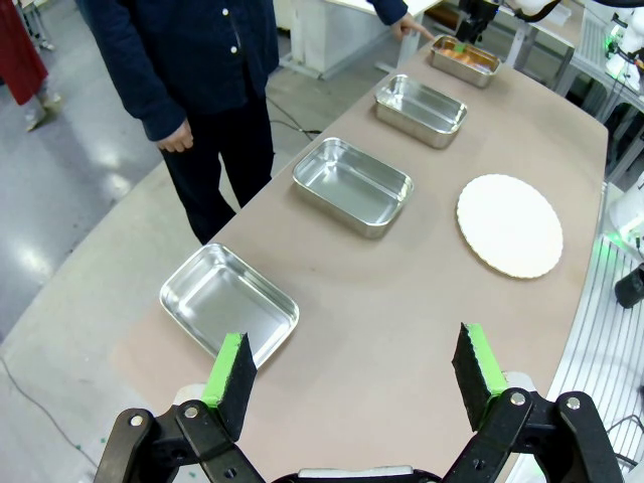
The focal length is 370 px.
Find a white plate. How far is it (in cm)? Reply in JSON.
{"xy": [508, 223], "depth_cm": 61.4}
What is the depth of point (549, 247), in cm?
58.8
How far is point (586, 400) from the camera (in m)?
0.082
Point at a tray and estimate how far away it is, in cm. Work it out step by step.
Position in the image: (215, 296)
Edges: (198, 342), (257, 272)
Size in pixels = √((257 - 198)² + (342 - 272)²) = 92 px
Real size ≈ 12.9 cm
Depth = focal length · real size / size in pixels = 370 · 12.9 / 92 = 51.9 cm
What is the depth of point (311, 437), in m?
0.447
